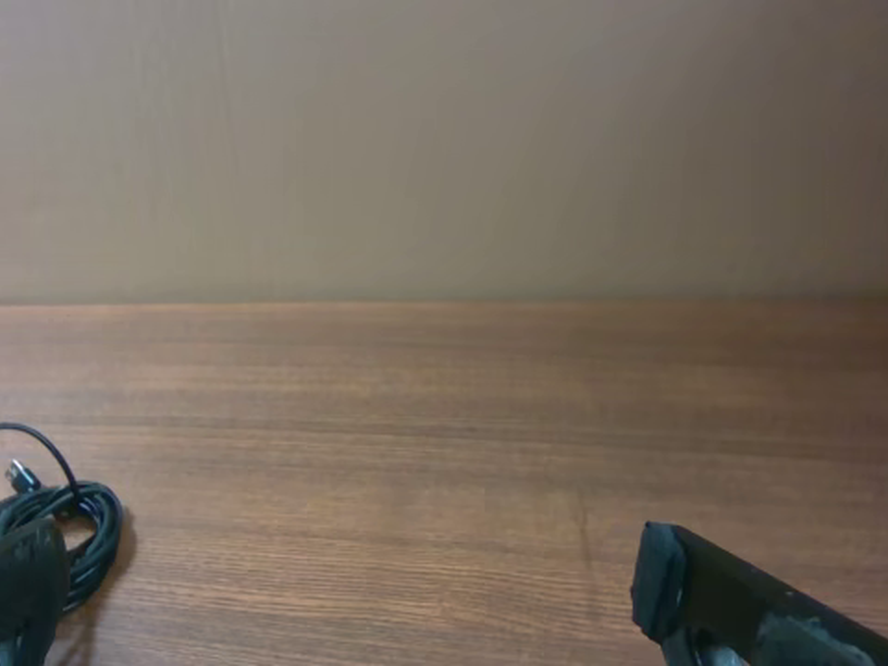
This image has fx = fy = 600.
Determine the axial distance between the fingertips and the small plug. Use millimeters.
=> Roughly 242mm ahead of the tips.
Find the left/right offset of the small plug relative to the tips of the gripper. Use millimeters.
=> Should be 223mm left.
